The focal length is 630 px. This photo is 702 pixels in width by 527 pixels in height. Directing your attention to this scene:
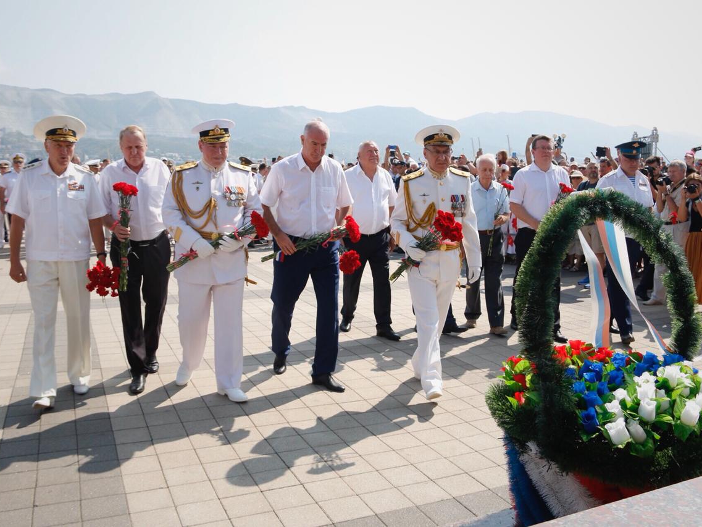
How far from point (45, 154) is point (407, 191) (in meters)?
3.38

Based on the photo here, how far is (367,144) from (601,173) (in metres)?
6.70

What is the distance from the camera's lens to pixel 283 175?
5625mm

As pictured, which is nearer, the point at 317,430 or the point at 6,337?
the point at 317,430

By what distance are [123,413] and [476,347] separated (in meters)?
4.00

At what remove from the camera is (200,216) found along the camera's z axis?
5.34m

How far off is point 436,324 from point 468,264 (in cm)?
97

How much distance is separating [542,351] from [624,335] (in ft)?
17.4

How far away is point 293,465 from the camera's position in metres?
4.24

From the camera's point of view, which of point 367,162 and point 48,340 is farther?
point 367,162

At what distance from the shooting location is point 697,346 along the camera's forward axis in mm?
3111

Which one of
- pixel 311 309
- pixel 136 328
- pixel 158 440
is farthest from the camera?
pixel 311 309

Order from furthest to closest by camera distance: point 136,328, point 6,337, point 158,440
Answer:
1. point 6,337
2. point 136,328
3. point 158,440

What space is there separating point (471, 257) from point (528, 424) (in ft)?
11.6

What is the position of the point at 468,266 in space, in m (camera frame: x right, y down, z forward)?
(1.17, 0.03, 6.22)

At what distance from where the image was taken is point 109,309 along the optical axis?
9188 millimetres

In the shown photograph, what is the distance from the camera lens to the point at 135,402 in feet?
17.8

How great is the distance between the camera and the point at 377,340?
7643mm

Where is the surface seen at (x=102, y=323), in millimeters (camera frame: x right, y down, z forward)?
(-3321, 799, 8338)

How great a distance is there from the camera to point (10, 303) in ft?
31.6

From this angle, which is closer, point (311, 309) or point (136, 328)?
point (136, 328)

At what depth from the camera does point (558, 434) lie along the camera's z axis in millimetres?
2578

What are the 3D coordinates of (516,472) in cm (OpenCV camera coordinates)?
(78, 99, 297)
